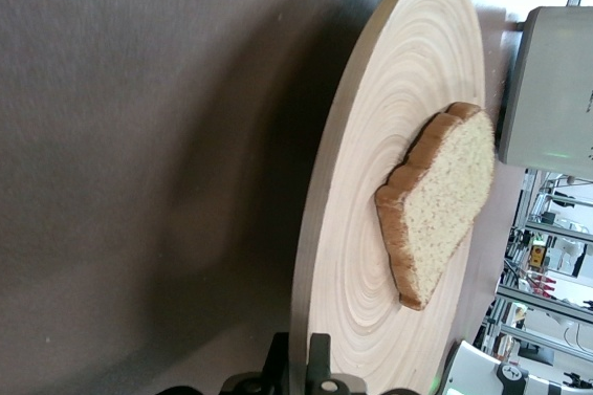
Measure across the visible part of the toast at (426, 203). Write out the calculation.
True span ≈ 13.3 cm
Opposite edges: (390, 267), (481, 109)
Apparent span = √((481 − 390)² + (267 − 109)²) = 182 px
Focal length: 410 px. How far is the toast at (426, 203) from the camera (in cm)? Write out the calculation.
Distance from the camera = focal length × true span / apparent span = 410 × 13.3 / 182 = 30.0 cm
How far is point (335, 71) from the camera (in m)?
0.210
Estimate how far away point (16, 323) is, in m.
0.107
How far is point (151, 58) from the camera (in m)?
0.121
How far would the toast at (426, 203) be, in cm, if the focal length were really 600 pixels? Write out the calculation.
Distance from the camera = focal length × true span / apparent span = 600 × 13.3 / 182 = 43.8 cm
